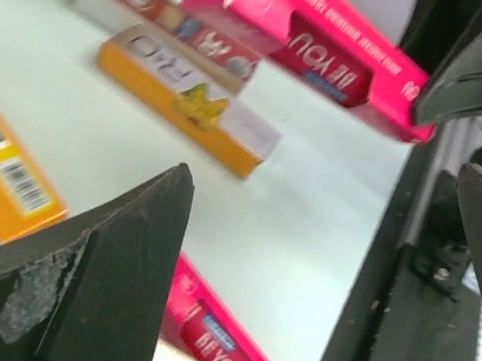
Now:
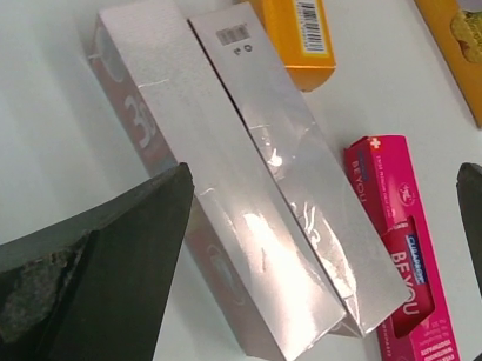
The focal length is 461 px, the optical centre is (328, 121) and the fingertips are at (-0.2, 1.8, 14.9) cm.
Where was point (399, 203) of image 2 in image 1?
[183, 294]
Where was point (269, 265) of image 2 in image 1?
out of view
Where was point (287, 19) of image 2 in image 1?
out of view
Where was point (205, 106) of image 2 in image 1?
out of view
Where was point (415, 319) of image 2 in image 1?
out of view
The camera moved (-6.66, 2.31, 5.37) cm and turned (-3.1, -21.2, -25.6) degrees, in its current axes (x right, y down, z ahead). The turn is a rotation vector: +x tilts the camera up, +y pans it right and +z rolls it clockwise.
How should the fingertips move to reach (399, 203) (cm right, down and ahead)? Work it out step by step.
Match in image 1: (183, 294)
Lens distortion: small
With the camera's turn undone = (183, 294) rotated by (3.1, 21.2, 25.6) degrees = (304, 219)
Shift in x = 304 - 399 = -95 px
Pixels from centre = 304 - 328 = -24 px
Depth = (focal length * move right - pixels from centre * move ahead) / shift = (461 * (-6.66) - (-24) * 5.37) / (-95) = (-3070.26 - (-128.88)) / (-95) = -2941.38 / (-95) = 31.0 cm
Right of the camera = (x - centre x) * depth / focal length = (399 - 328) * 31.0 / 461 = 4.8 cm
Down from the camera = (y - centre y) * depth / focal length = (203 - 121) * 31.0 / 461 = 5.5 cm
Offset = (right, down, depth) - fingertips = (4.8, 5.5, 31.0) - (-0.2, 1.8, 14.9) = (5.0, 3.7, 16.1) cm
Would the fingertips close on that exact spot? no
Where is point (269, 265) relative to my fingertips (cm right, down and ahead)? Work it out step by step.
Match in image 1: out of view, so can't triangulate
Depth by eye ≈ 22.3 cm
Right of the camera = (x - centre x) * depth / focal length = (269 - 328) * 22.3 / 461 = -2.9 cm
Down from the camera = (y - centre y) * depth / focal length = (265 - 121) * 22.3 / 461 = 7.0 cm
Offset = (right, down, depth) - fingertips = (-2.9, 7.0, 22.3) - (-0.2, 1.8, 14.9) = (-2.7, 5.2, 7.4) cm
Would the fingertips close on that exact spot? no
